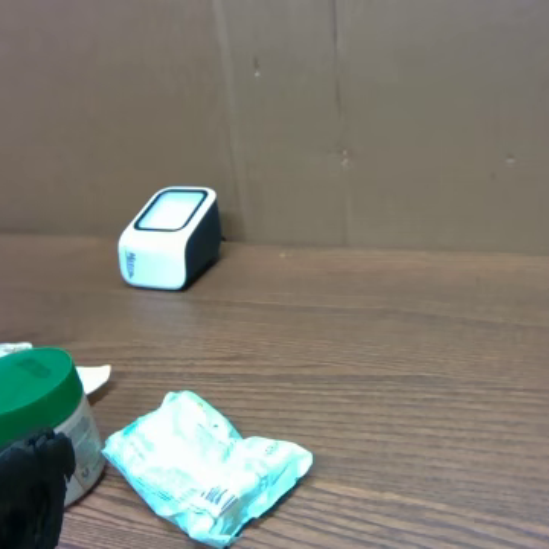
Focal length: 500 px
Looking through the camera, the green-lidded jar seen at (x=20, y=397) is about 28 cm away.
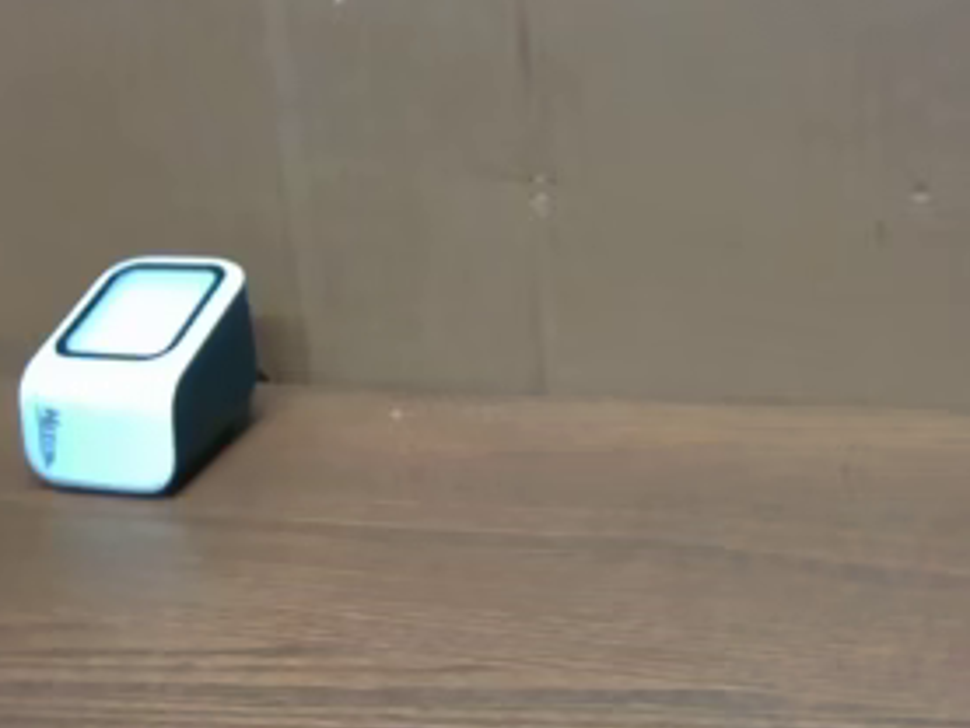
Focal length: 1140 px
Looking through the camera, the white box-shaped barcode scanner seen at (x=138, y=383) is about 55 cm away.
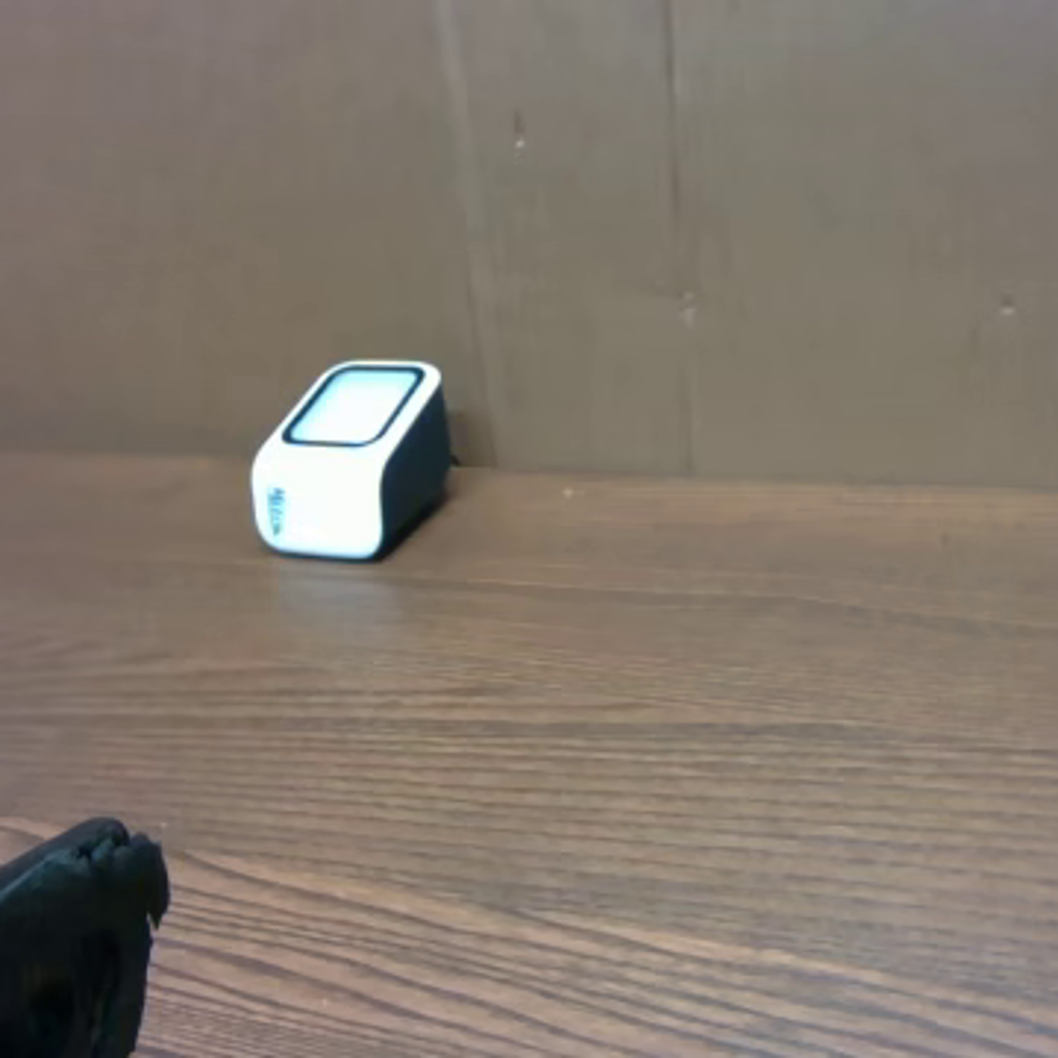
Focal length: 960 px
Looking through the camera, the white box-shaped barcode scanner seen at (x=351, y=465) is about 55 cm away.
